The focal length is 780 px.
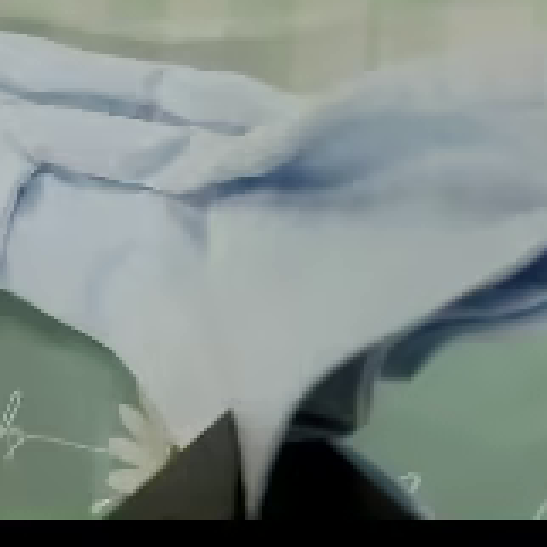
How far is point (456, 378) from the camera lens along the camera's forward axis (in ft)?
1.185

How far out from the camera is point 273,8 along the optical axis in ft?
1.319

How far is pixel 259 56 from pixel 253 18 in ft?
0.074

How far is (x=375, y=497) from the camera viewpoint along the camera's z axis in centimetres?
13.9

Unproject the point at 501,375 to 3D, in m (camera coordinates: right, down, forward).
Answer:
(0.103, 0.046, 0.356)

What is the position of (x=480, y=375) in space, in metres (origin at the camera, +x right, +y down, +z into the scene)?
(0.094, 0.047, 0.358)

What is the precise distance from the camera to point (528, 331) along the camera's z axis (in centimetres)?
35.3

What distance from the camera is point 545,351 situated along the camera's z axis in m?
0.350

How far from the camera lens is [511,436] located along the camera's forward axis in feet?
1.159

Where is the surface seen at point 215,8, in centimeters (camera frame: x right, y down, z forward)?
(-3.1, -14.0, 41.2)

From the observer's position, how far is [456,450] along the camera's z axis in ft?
1.178

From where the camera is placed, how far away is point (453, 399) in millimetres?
361

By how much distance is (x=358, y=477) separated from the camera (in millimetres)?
150
